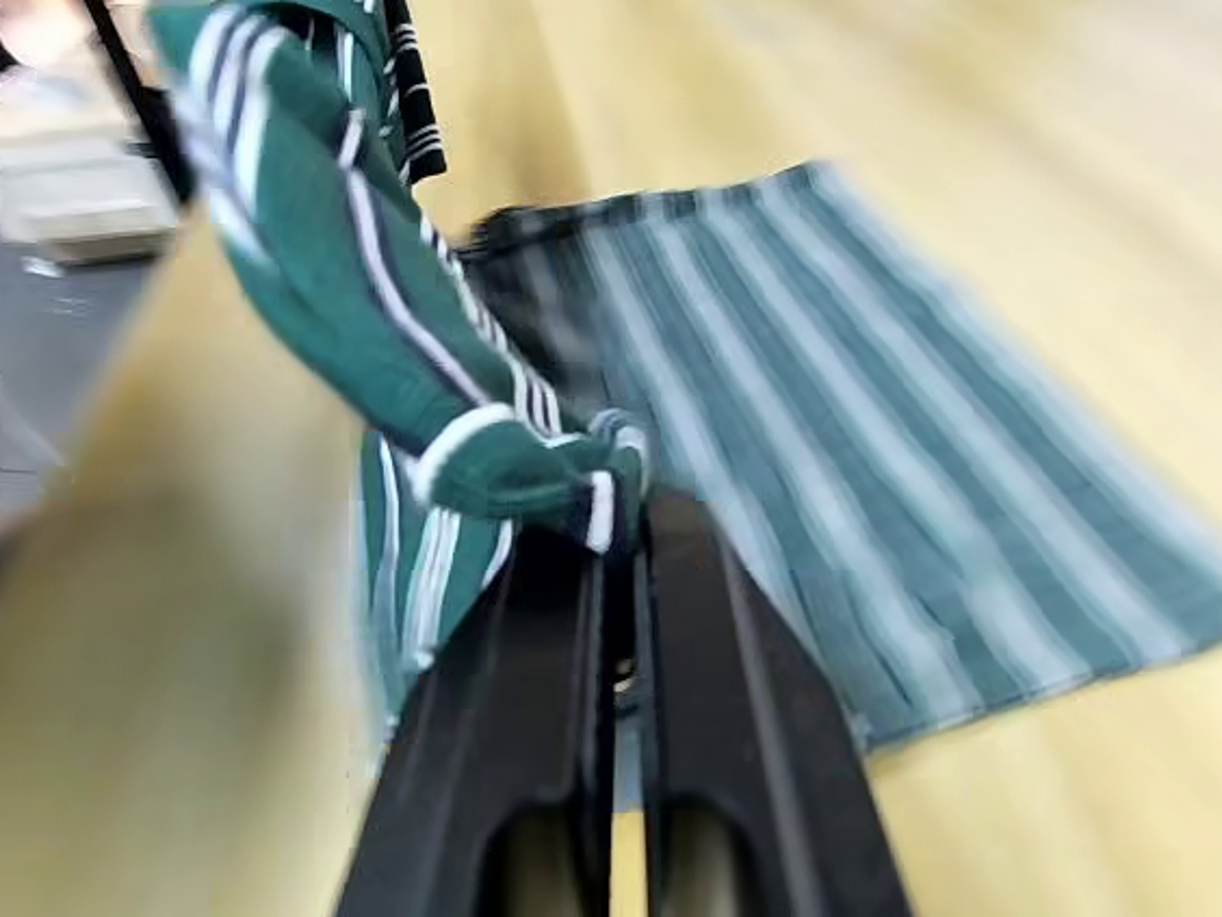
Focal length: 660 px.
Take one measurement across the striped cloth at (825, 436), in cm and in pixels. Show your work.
Real span: about 30.4 cm
Opposite edges: (582, 206), (1084, 681)
Span in the image = sqrt((1084 - 582)^2 + (681 - 206)^2) = 691 px
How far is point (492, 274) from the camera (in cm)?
32.0
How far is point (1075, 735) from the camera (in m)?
0.175
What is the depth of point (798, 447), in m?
0.243
